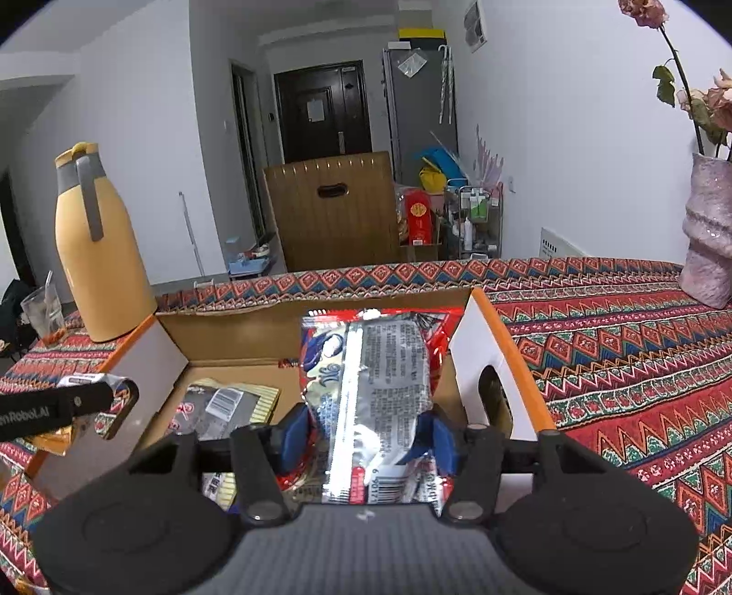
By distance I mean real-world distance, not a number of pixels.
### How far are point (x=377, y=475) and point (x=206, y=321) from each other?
Around 264 millimeters.

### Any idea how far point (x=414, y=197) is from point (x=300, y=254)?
Around 961 millimeters.

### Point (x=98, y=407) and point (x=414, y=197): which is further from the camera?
Point (x=414, y=197).

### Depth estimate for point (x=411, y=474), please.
Around 114 millimeters.

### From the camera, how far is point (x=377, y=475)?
Around 112 millimeters.

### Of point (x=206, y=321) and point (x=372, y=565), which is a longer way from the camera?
Point (x=206, y=321).

